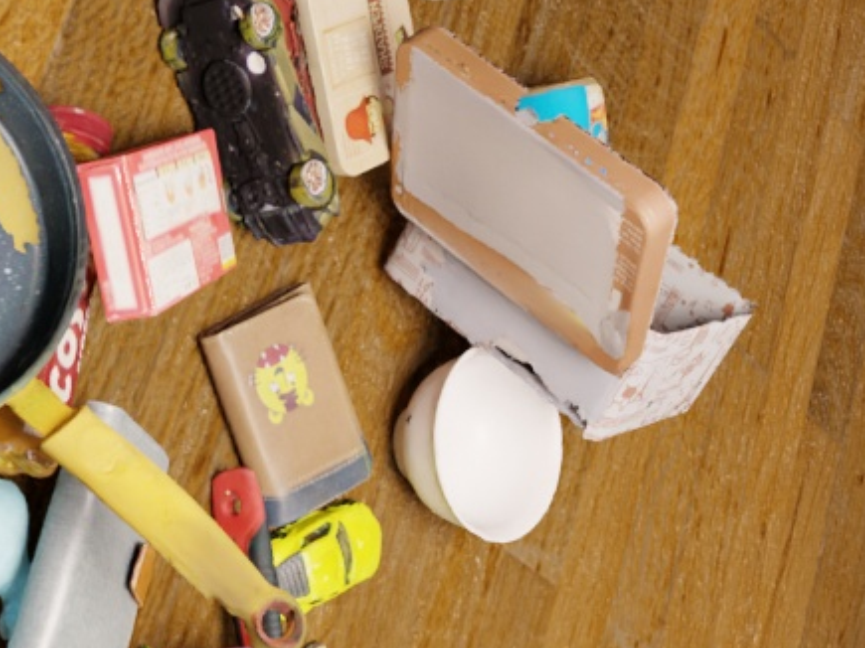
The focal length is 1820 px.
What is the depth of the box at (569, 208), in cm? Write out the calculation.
Edge pixels: (394, 65), (734, 344)
Actual size ~ 24.4 cm
Size in pixels = sqrt((734 - 394)**2 + (344 - 65)**2) = 440 px
Distance = focal length * actual size / size in pixels = 1820 * 24.4 / 440 = 100.9 cm
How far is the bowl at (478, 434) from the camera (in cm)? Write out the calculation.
Edge pixels: (482, 347), (482, 540)
Actual size ~ 11.5 cm
Size in pixels = 540 - 347 = 193 px
Distance = focal length * actual size / size in pixels = 1820 * 11.5 / 193 = 108.4 cm
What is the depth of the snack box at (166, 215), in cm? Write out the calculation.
Edge pixels: (140, 147), (171, 308)
Actual size ~ 8.1 cm
Size in pixels = sqrt((171 - 140)**2 + (308 - 147)**2) = 164 px
Distance = focal length * actual size / size in pixels = 1820 * 8.1 / 164 = 89.9 cm
